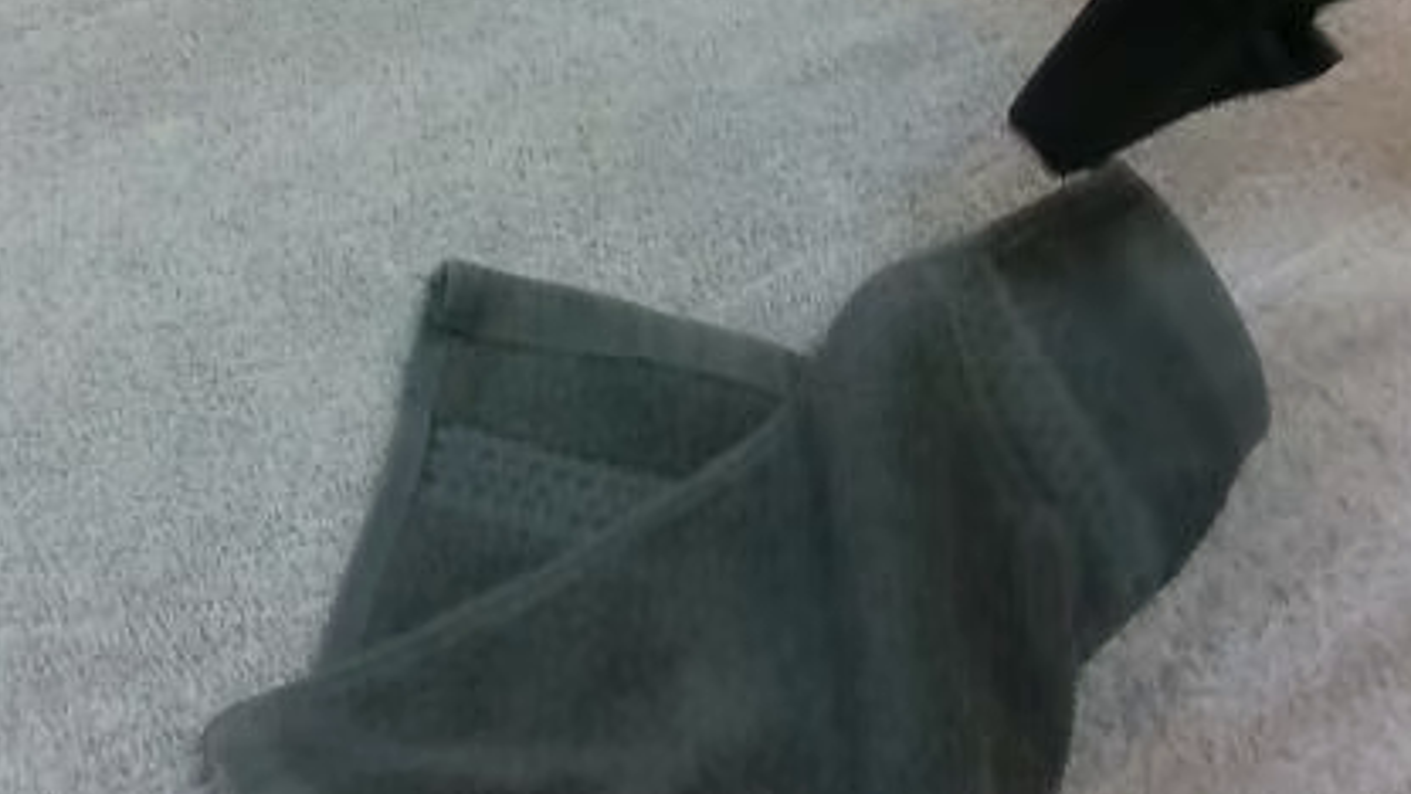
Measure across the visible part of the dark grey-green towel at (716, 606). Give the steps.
True span: about 16.7 cm
Edges: (399, 443), (1056, 782)
Span in pixels = sqrt((1056 - 399)^2 + (782 - 443)^2) = 739 px
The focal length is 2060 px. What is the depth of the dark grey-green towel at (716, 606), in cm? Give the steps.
Distance from the camera = focal length * true span / span in pixels = 2060 * 16.7 / 739 = 46.6 cm
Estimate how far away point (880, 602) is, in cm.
45.4
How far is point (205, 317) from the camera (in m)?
0.511
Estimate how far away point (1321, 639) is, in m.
0.493
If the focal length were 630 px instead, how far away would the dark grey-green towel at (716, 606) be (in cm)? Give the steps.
Distance from the camera = focal length * true span / span in pixels = 630 * 16.7 / 739 = 14.2 cm
